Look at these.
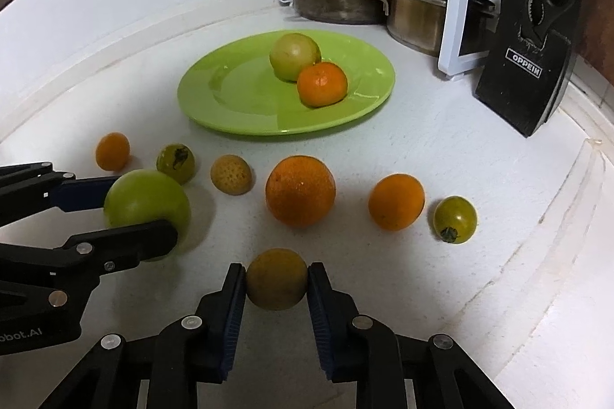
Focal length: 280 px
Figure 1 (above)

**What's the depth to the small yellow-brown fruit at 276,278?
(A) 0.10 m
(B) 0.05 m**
A

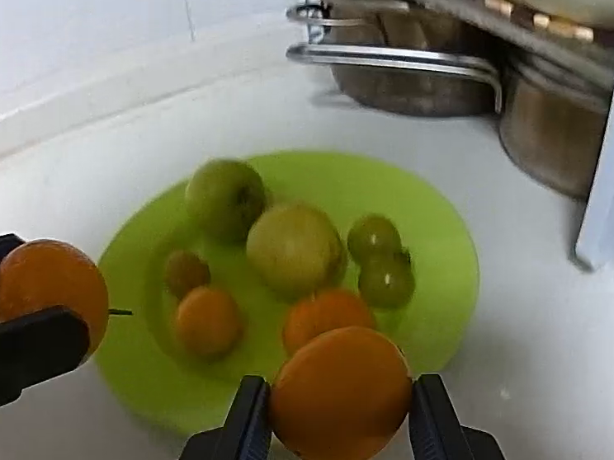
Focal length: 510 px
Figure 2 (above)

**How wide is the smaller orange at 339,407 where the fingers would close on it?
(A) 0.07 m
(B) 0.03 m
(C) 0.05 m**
B

